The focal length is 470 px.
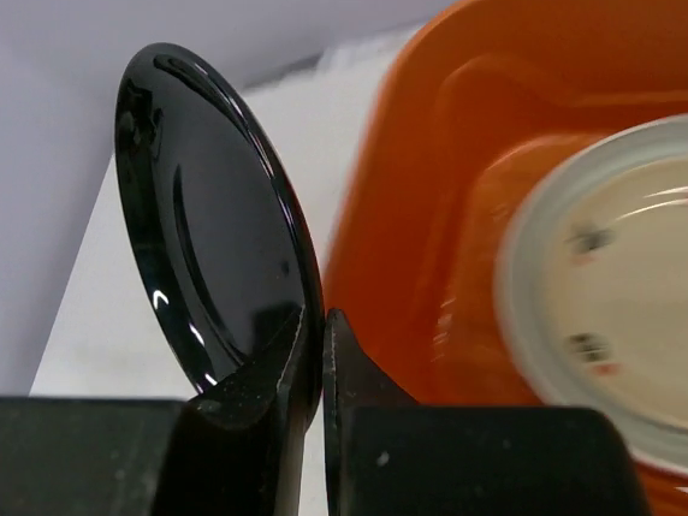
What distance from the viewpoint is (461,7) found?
0.289 meters

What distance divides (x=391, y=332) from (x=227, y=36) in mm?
487

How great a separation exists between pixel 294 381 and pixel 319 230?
41.4cm

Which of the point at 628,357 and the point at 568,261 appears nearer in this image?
the point at 628,357

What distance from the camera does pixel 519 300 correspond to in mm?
291

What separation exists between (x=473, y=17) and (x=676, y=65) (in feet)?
0.421

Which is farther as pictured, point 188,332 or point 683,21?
point 683,21

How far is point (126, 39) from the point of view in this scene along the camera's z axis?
2.145 ft

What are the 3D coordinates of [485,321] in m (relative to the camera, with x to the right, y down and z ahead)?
(0.108, 0.049, 0.358)

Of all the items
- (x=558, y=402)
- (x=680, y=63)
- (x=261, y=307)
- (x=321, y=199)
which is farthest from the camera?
(x=321, y=199)

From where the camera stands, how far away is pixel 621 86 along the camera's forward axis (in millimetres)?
319

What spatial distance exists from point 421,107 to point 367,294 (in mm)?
131

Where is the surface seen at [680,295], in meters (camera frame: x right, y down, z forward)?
(0.189, 0.021, 0.263)

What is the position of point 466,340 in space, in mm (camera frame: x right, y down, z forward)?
(93, 64, 359)

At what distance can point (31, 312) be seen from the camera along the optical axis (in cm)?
74.9

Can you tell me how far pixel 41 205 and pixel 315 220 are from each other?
20.66 inches

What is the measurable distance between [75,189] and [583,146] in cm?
78.5

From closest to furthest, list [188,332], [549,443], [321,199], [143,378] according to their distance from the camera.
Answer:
[549,443]
[188,332]
[321,199]
[143,378]

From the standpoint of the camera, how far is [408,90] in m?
0.305

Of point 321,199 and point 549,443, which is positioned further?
point 321,199

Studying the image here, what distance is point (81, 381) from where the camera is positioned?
0.652 m

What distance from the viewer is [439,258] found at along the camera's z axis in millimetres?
367

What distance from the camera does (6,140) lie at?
2.357 feet
